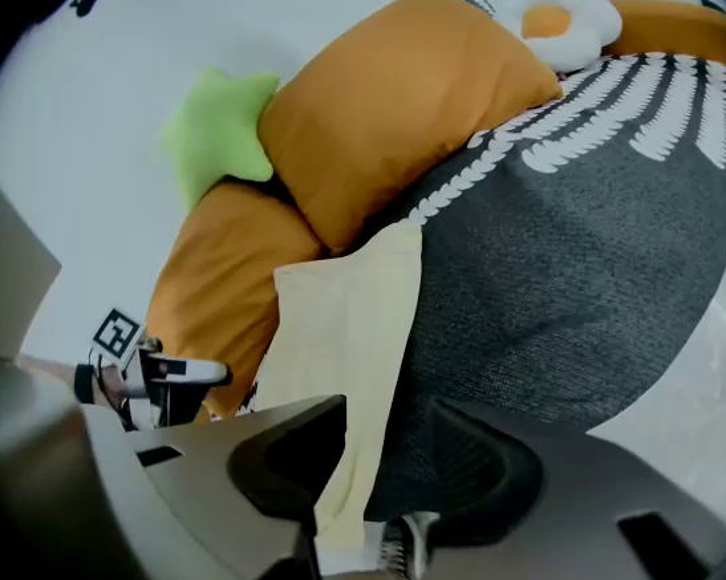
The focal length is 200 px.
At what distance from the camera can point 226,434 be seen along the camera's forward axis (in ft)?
0.15

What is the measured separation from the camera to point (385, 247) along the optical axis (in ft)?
0.74

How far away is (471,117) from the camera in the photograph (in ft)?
0.73

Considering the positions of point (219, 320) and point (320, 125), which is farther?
point (219, 320)

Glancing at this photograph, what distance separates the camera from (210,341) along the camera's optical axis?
368mm

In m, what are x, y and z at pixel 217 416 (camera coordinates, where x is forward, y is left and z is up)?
(0.371, 0.345, -0.286)

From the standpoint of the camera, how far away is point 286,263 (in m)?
0.40

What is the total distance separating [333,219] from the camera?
35.1cm

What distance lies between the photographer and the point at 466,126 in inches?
9.20

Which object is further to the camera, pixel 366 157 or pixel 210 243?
pixel 210 243

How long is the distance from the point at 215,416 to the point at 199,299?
27.0 centimetres

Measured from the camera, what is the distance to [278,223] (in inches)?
15.78

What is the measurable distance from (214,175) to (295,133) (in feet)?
0.74

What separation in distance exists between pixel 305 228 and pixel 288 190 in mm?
86

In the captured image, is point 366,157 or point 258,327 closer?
point 366,157

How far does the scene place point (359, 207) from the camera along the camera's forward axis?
0.33 meters

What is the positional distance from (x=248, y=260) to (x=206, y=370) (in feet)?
0.78

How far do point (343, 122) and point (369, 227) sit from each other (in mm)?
180

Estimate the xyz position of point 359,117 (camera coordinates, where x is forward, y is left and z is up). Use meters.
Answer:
(0.262, 0.012, 0.270)

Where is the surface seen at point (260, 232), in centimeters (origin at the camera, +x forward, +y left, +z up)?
(39.2, 21.2, 11.8)

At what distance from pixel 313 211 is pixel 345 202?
0.07 m
